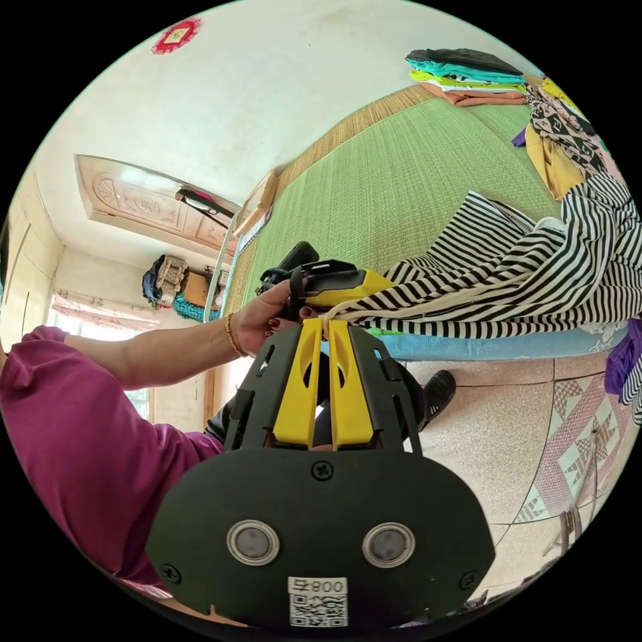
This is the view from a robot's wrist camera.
Between point (439, 389) and the green mat at (374, 180), the object deeper in the scene is point (439, 389).
The direct distance between the green mat at (374, 180) and point (378, 391) works out to 475 mm.
From the viewpoint of this photo, point (314, 222) is 492 mm away.
Depth-wise, point (251, 291) exceeds point (275, 295) by 507 mm.
Point (378, 391) sits 73 mm from the camera.
For point (235, 336) versus point (253, 434), closer to the camera is point (253, 434).
Straight-line distance, point (251, 291) to point (275, 295): 562 mm.
